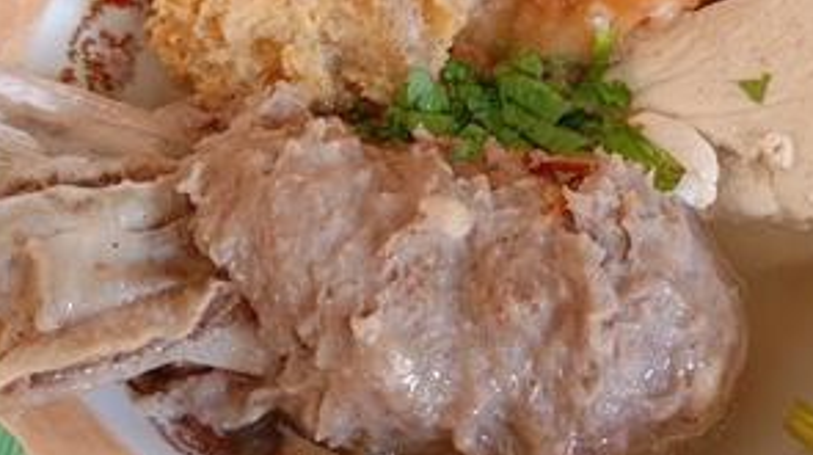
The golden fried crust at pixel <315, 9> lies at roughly 33.4 cm from the camera.
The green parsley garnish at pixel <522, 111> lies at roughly 33.2 cm from the camera.
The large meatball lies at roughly 28.7 cm from the camera.
